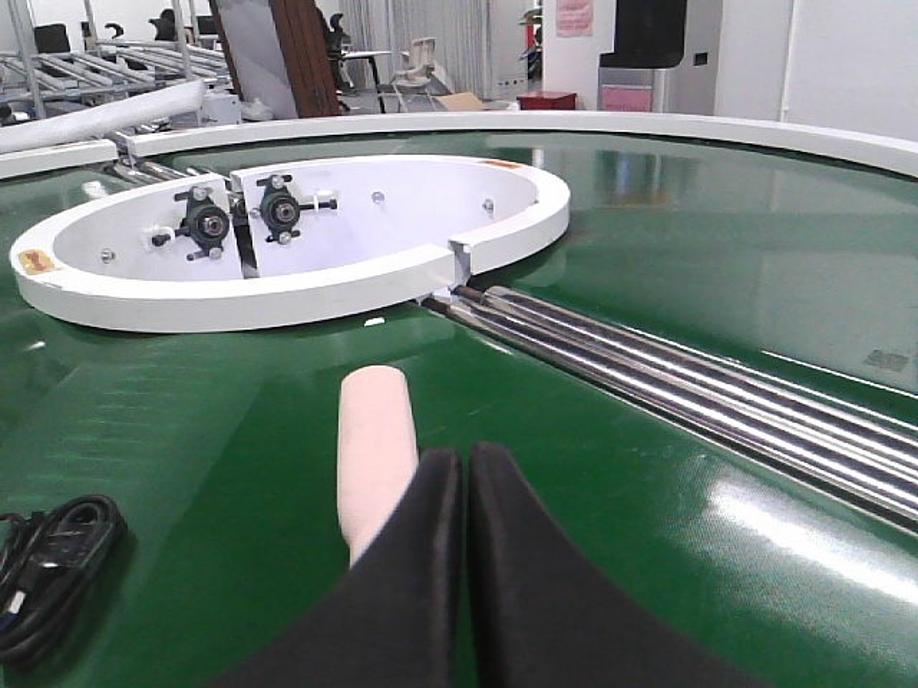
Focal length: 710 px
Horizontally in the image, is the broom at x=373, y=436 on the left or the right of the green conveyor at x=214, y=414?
Right
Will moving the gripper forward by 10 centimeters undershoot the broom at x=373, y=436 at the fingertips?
Yes
